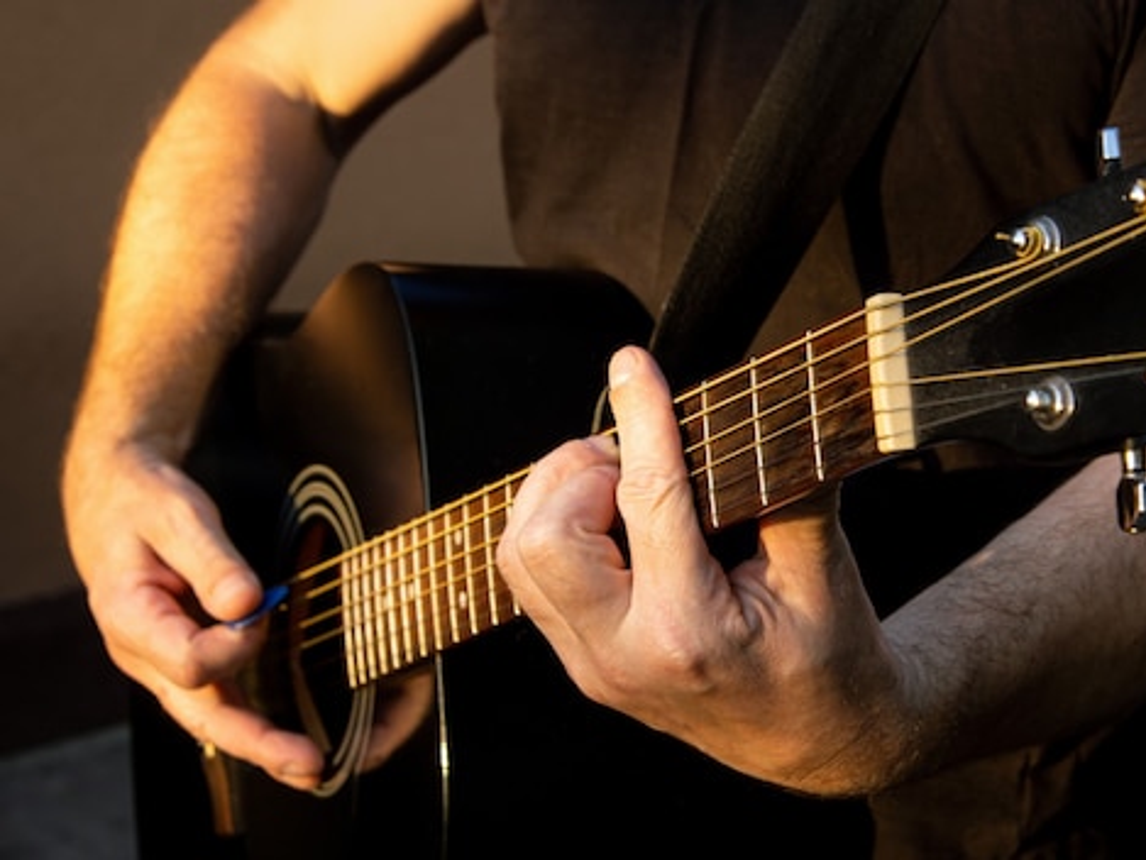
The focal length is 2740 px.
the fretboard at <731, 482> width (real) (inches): 2.3
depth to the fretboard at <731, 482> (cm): 82.7
